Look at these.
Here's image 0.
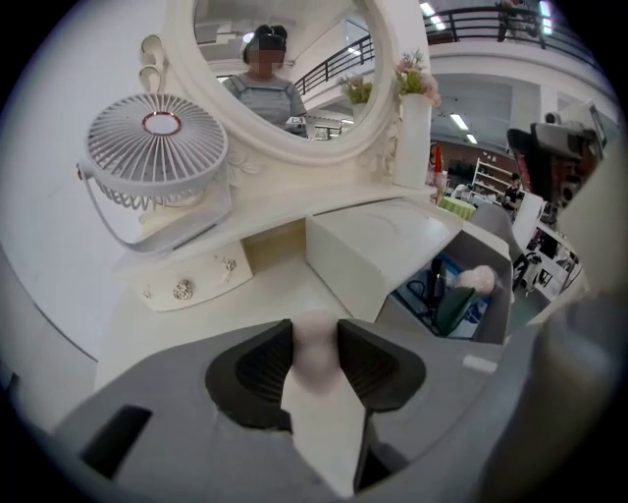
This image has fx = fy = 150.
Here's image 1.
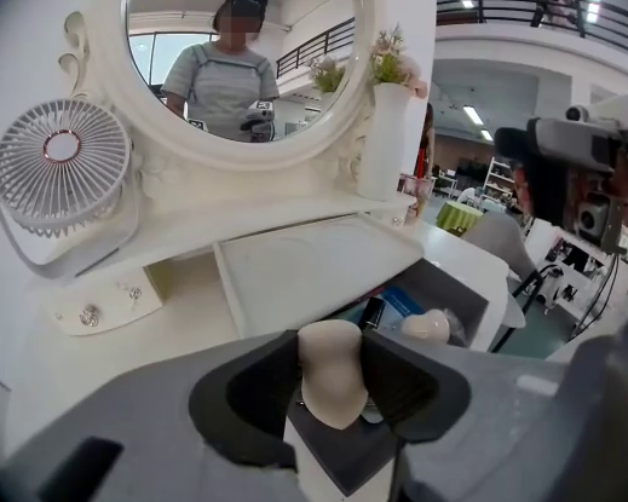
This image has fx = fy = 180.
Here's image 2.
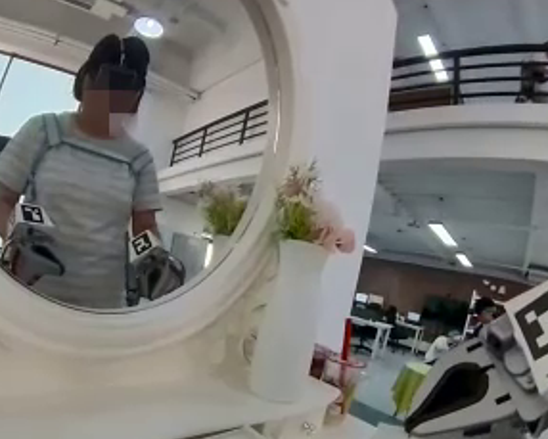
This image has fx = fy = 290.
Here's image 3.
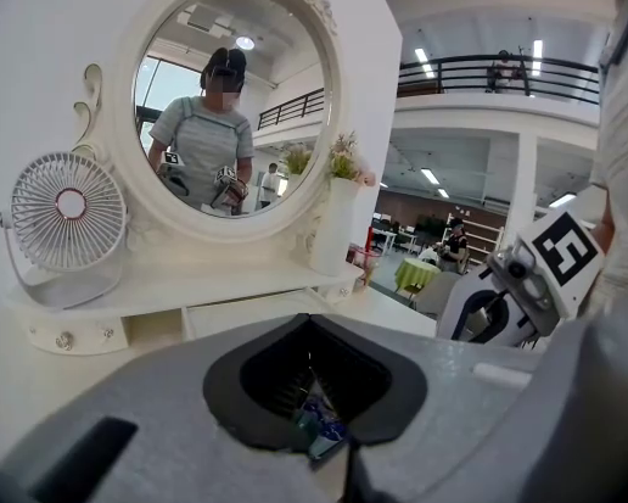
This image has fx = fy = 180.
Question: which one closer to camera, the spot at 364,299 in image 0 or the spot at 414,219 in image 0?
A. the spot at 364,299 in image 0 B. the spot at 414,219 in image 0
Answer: A.

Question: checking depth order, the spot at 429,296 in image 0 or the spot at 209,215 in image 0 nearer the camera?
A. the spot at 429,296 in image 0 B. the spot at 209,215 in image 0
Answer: A.

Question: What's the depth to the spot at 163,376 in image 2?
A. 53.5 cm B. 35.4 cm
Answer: B.

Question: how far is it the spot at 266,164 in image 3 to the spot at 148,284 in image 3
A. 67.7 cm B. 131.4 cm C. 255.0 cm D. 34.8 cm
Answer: D.

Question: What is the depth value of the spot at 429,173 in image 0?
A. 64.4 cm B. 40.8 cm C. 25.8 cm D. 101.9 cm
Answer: B.

